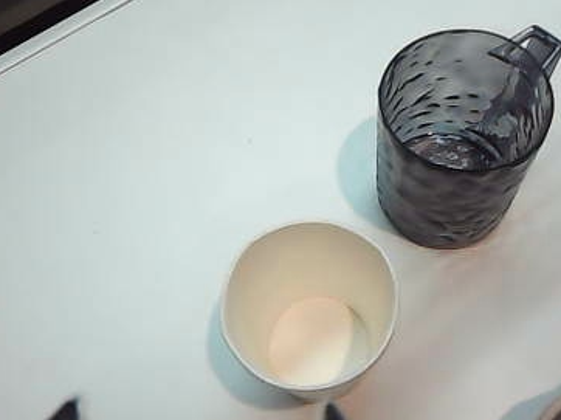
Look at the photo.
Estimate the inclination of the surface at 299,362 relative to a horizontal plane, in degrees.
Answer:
roughly 4°
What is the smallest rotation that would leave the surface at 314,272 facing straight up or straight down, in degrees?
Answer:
roughly 84°
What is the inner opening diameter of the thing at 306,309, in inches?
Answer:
roughly 2.7 inches
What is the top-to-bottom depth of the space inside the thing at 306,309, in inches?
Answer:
roughly 3.1 inches
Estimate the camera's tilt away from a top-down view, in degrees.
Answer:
roughly 24°
